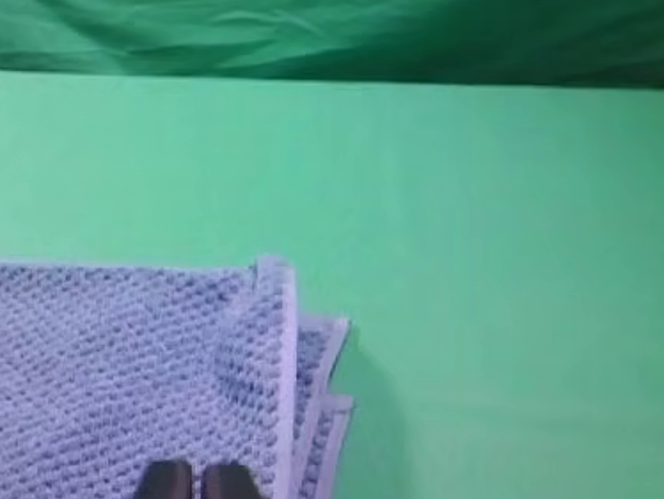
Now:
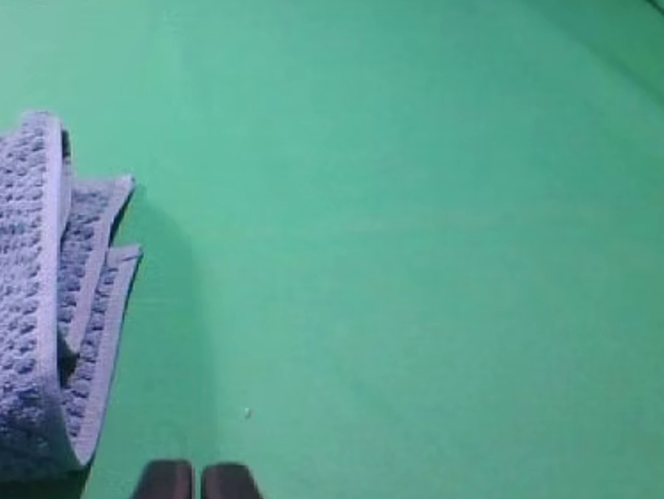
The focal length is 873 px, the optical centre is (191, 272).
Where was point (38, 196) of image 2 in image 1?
[276, 360]
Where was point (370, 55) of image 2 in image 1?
[589, 213]
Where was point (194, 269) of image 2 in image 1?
[401, 431]
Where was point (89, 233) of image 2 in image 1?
[309, 379]
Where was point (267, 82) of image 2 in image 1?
[483, 228]
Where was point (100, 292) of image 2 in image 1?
[316, 443]
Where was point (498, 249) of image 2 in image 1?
out of view
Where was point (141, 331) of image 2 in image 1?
[350, 489]
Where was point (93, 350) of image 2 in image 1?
out of view
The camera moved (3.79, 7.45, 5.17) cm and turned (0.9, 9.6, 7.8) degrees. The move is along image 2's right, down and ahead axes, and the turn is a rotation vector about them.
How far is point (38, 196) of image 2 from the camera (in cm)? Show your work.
In image 1: (276, 360)
Lens distortion: small
With the camera's turn undone = (276, 360) rotated by (-0.9, -9.6, -7.8) degrees = (142, 371)
Disparity in y = 371 − 196 = 175 px
Pixels from centre = 371 − 272 = 99 px
Depth = (focal length × move down − pixels from centre × move ahead) / disparity = (873 × 7.45 − 99 × 5.17) / 175 = (6503.85 − 511.83) / 175 = 5992.02 / 175 = 34.2 cm
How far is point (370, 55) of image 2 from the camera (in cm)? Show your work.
In image 1: (589, 213)
Lens distortion: small
With the camera's turn undone = (589, 213) rotated by (-0.9, -9.6, -7.8) degrees = (414, 189)
Disparity in y = 189 − 55 = 134 px
Pixels from centre = 189 − 272 = -83 px
Depth = (focal length × move down − pixels from centre × move ahead) / disparity = (873 × 7.45 − (-83) × 5.17) / 134 = (6503.85 − (-429.11)) / 134 = 6932.96 / 134 = 51.7 cm
